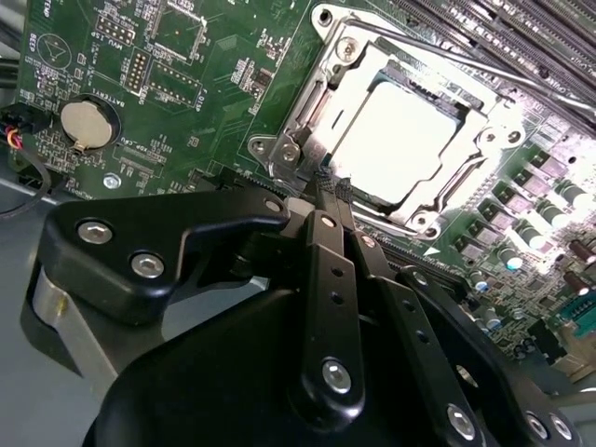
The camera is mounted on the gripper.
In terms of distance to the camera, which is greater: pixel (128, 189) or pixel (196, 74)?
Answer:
Between pixel (128, 189) and pixel (196, 74), the object deeper in the scene is pixel (128, 189).
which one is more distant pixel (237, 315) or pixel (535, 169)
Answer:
Of pixel (237, 315) and pixel (535, 169), the one with the larger depth is pixel (535, 169).
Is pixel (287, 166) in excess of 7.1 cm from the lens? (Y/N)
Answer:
Y
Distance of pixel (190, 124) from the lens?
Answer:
The camera sees pixel (190, 124) at a depth of 15.4 cm.
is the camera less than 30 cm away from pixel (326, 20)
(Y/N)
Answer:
Y
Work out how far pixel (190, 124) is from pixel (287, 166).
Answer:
Pixel (190, 124) and pixel (287, 166) are 4.4 cm apart.
